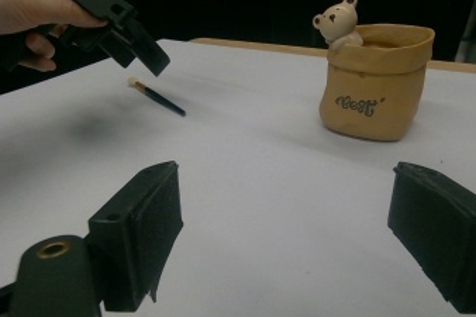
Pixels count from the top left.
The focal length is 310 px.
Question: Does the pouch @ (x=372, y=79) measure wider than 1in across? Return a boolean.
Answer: true

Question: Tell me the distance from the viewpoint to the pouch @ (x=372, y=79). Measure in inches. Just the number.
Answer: 8.8

